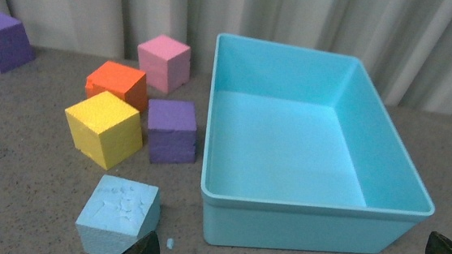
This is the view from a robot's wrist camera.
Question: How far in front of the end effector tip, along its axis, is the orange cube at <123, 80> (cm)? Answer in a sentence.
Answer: The fingertips would draw level with the orange cube at <123, 80> after a forward move of 36.0cm.

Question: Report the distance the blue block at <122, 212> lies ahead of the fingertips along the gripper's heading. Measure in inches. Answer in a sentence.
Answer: The approach depth from the fingertips to the blue block at <122, 212> is about 6.6in.

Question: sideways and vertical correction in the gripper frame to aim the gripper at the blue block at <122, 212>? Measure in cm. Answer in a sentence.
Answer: The alignment correction needed for the blue block at <122, 212> in the tool frame is 13.9cm to the left and 11.9cm down.

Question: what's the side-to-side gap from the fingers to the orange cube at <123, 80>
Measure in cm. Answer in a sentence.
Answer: To line the gripper up with the orange cube at <123, 80>, it needs to move 19.4cm to the left.

